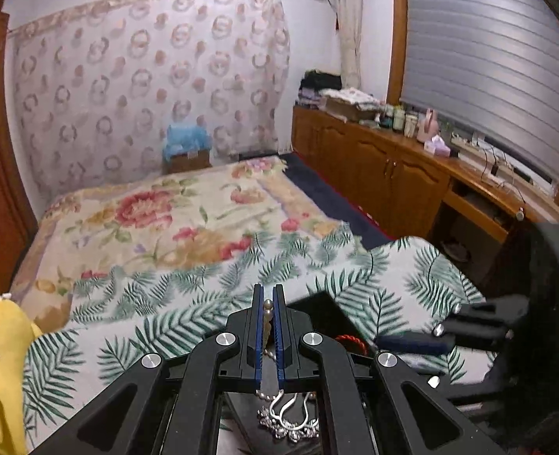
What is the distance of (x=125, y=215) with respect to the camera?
0.868 meters

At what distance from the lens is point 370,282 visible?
1.028 feet

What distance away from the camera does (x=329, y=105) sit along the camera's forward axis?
5.445 ft

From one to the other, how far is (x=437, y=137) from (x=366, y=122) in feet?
1.710

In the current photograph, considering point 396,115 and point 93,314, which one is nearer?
point 93,314

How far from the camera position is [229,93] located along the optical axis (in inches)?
66.76

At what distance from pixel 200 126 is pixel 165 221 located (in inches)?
47.67

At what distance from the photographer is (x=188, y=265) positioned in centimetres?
67.8

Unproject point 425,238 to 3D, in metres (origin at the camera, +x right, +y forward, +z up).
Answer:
(0.845, 1.204, -0.059)

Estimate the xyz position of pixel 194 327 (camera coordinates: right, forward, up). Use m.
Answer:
(-0.094, 0.239, -0.111)

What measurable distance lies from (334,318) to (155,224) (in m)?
0.825

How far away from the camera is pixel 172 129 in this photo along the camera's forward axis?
165.7cm

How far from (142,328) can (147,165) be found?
72.11 inches

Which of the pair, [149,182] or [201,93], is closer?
[149,182]

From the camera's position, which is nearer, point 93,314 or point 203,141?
point 93,314

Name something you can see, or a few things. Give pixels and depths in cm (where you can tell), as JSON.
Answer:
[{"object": "gold bead necklace", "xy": [267, 320]}, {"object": "floral blanket", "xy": [175, 216], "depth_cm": 89.0}, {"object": "wooden cabinet run", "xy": [386, 170], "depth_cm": 135.6}]

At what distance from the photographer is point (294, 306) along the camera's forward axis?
8.50 inches

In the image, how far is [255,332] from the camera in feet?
0.277
